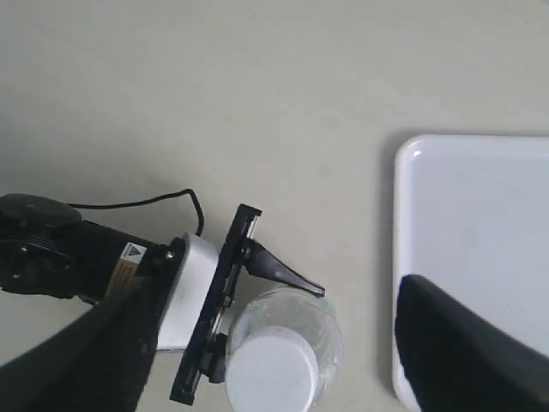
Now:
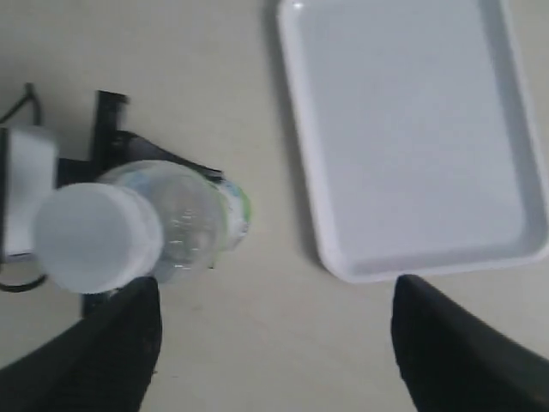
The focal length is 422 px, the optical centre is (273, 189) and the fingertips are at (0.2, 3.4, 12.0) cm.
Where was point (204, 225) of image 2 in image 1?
[330, 359]
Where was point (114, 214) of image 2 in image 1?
[301, 362]
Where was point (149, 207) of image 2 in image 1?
[311, 349]
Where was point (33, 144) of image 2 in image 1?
[203, 258]
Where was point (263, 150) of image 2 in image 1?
[357, 270]
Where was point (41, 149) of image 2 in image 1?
[209, 264]
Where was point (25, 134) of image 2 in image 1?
[198, 248]
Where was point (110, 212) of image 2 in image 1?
[298, 360]
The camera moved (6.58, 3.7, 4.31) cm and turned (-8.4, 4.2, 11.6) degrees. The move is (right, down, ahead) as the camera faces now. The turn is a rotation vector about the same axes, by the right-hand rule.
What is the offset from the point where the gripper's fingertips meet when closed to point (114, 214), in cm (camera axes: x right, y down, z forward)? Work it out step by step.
In image 1: (301, 362)
Lens distortion: small
With the camera's turn undone = (301, 362) rotated by (8.4, -4.2, -11.6) degrees = (296, 288)
Disparity in x = 296 - 114 = 182 px
Pixels from centre = 296 - 273 = 23 px
Depth = (focal length * move right - pixels from centre * move ahead) / disparity = (422 * 6.58 - 23 * 4.31) / 182 = (2776.76 - 99.13) / 182 = 2677.63 / 182 = 14.7 cm
Right of the camera = (x - centre x) * depth / focal length = (114 - 273) * 14.7 / 422 = -5.5 cm
Down from the camera = (y - centre y) * depth / focal length = (214 - 189) * 14.7 / 422 = 0.9 cm
Offset = (right, down, depth) - fingertips = (-5.5, 0.9, 14.7) - (0.2, 3.4, 12.0) = (-5.7, -2.5, 2.7) cm
If I closed now, would that point be between the fingertips? no
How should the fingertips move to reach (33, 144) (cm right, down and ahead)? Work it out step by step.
In image 1: (203, 258)
Lens distortion: small
With the camera's turn undone = (203, 258) rotated by (8.4, -4.2, -11.6) degrees = (181, 212)
Disparity in x = 181 - 33 = 148 px
Pixels from centre = 181 - 273 = -92 px
Depth = (focal length * move right - pixels from centre * move ahead) / disparity = (422 * 6.58 - (-92) * 4.31) / 148 = (2776.76 - (-396.52)) / 148 = 3173.28 / 148 = 21.4 cm
Right of the camera ≈ -11.9 cm
Down from the camera ≈ -2.2 cm
Offset = (right, down, depth) - fingertips = (-11.9, -2.2, 21.4) - (0.2, 3.4, 12.0) = (-12.1, -5.6, 9.4) cm
If I closed now, would that point be between the fingertips? no
